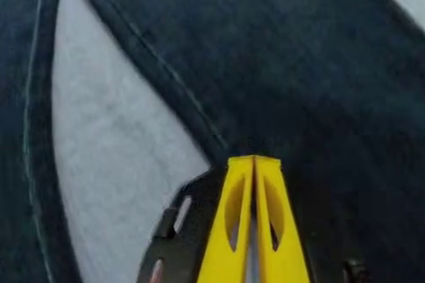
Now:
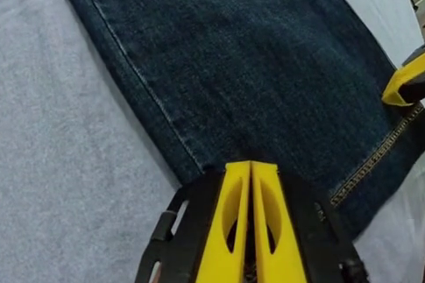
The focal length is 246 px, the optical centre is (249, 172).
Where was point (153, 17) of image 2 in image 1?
[286, 123]
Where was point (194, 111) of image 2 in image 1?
[346, 228]
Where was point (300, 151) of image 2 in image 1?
out of view
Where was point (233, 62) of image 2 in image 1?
[371, 166]
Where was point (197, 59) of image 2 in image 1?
[340, 170]
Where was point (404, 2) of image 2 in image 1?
out of view
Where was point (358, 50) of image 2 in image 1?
out of view
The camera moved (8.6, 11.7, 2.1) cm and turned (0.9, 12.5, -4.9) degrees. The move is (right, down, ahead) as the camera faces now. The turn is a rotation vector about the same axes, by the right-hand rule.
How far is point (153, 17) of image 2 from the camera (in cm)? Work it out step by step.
Match in image 1: (286, 123)
Lens distortion: too large to triangulate
Depth by eye ≈ 21.2 cm
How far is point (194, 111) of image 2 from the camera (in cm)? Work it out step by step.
Match in image 1: (346, 228)
Lens distortion: too large to triangulate
Depth by eye ≈ 21.3 cm
